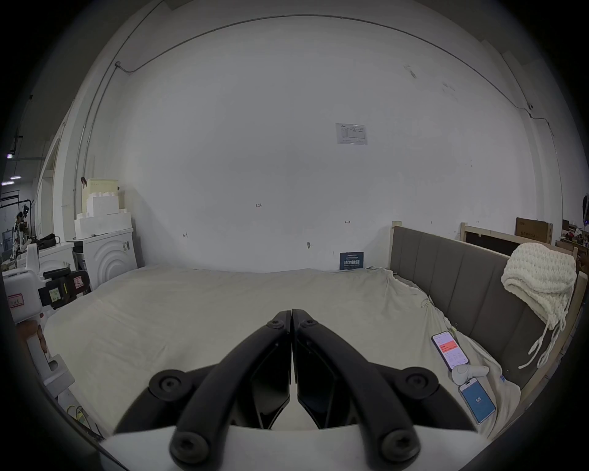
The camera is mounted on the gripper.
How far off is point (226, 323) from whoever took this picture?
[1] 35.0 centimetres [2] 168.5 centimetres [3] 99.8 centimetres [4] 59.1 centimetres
[4]
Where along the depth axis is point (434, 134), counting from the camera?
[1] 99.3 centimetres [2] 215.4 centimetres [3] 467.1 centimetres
[1]
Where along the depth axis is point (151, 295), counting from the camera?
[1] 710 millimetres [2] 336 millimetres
[1]
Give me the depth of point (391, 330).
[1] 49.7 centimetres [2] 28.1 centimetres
[1]
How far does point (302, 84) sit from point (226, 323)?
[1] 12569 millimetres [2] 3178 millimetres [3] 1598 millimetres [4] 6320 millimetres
[3]
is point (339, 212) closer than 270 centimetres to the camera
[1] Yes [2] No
[1]
